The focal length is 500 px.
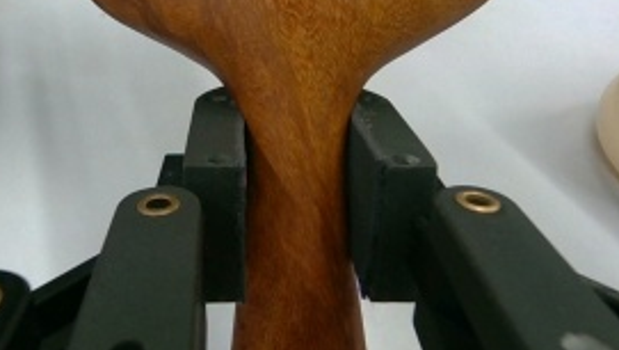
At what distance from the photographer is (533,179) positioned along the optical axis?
0.756 feet

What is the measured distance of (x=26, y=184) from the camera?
20.7cm

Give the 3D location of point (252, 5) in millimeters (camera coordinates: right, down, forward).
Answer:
(-10, -30, 87)

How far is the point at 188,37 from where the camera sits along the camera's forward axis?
0.090 metres

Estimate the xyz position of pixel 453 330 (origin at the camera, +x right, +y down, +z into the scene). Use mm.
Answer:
(19, 21, 72)

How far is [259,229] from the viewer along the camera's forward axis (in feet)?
0.301

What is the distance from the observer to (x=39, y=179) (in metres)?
0.209

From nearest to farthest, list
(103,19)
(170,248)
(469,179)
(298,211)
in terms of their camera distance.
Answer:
1. (170,248)
2. (298,211)
3. (469,179)
4. (103,19)

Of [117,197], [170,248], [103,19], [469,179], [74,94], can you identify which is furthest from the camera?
[103,19]

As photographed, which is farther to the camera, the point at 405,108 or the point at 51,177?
the point at 405,108

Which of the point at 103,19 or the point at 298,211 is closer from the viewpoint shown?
the point at 298,211

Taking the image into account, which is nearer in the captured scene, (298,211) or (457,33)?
(298,211)

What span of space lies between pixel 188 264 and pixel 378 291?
37 mm

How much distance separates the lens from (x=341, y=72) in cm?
9.2

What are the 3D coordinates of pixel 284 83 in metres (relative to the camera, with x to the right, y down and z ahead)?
(-0.005, -0.017, 0.090)

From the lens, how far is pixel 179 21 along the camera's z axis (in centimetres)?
8.8

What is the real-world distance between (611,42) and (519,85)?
3.12 inches

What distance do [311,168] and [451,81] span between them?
8.10 inches

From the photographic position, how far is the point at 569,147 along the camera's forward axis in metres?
0.245

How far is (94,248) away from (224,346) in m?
0.066

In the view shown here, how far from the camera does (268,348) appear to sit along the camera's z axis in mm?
90

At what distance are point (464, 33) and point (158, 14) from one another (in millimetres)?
258

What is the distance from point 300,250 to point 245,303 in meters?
0.014
